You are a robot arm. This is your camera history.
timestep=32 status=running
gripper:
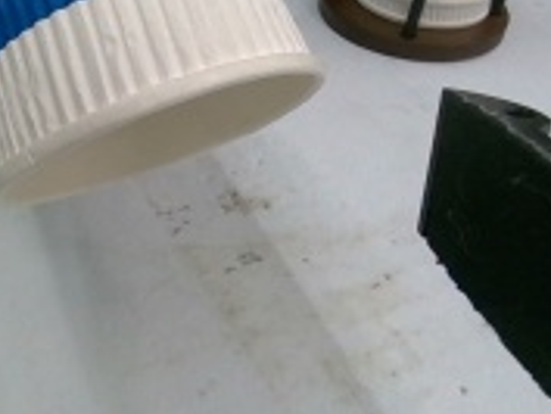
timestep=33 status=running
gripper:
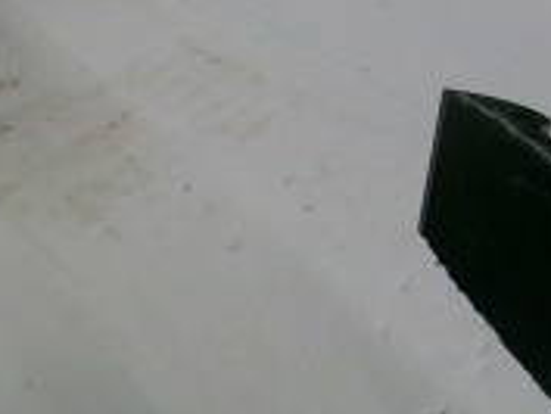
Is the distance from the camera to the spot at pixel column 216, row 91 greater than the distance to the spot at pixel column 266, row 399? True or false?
true
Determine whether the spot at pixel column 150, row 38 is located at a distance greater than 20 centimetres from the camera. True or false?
true
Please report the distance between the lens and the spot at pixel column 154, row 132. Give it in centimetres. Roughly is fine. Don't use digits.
twenty-seven centimetres
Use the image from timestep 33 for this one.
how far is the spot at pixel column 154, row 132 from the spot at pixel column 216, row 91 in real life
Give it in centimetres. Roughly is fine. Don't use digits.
four centimetres
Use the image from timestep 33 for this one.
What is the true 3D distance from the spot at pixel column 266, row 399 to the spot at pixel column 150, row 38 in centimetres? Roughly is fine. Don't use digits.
eighteen centimetres
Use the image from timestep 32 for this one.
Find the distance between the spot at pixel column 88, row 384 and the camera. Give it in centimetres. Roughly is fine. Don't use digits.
twenty-one centimetres
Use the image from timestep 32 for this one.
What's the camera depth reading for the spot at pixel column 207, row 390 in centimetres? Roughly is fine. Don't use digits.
twenty-two centimetres
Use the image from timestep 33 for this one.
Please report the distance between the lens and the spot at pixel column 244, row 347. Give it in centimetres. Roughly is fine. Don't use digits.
twenty-one centimetres
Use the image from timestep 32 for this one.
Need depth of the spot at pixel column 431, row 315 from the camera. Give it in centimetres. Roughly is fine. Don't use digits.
twenty-six centimetres
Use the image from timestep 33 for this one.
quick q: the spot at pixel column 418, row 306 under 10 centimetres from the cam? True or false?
false
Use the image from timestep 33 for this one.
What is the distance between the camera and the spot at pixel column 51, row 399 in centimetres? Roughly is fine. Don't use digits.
nineteen centimetres
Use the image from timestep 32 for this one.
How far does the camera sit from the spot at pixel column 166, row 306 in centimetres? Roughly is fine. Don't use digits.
twenty-four centimetres
